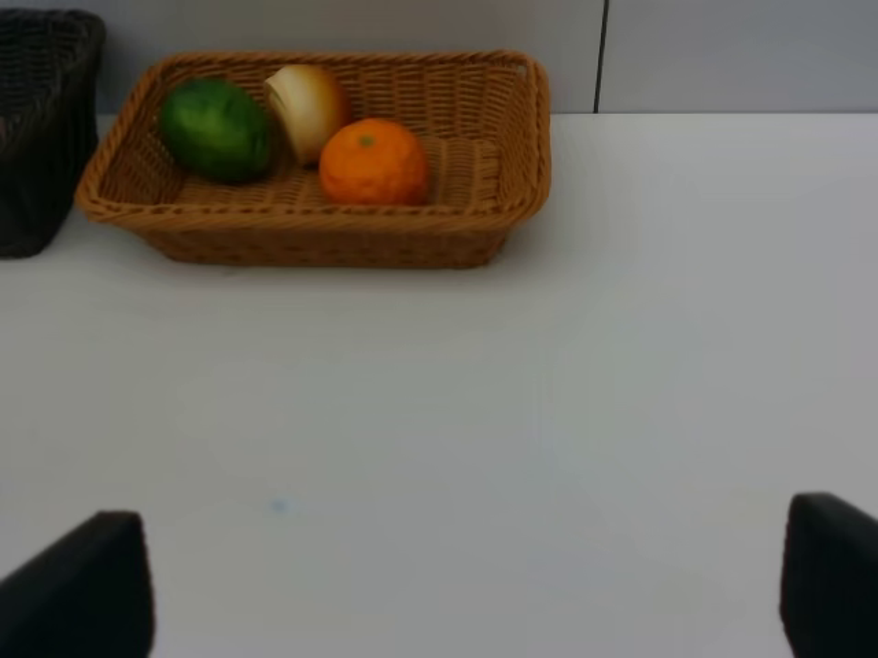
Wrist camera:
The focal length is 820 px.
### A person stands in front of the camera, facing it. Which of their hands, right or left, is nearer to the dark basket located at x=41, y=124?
right

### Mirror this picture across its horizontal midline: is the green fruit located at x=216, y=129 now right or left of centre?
left

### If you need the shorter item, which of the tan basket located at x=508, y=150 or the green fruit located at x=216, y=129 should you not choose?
the tan basket

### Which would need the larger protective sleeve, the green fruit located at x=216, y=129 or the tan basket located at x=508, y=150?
the tan basket

